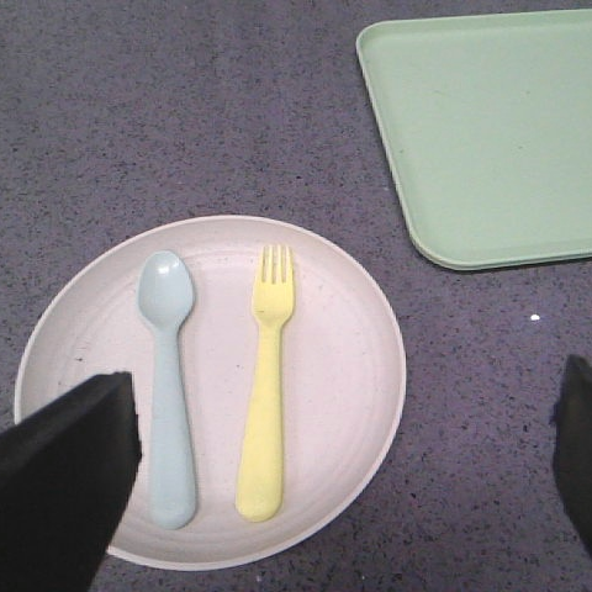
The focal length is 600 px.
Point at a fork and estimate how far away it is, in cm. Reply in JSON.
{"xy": [259, 487], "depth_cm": 29.6}
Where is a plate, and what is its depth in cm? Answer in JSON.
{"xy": [344, 358], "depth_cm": 34.8}
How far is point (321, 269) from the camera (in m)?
0.37
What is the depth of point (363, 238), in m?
0.40
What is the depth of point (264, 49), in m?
0.52
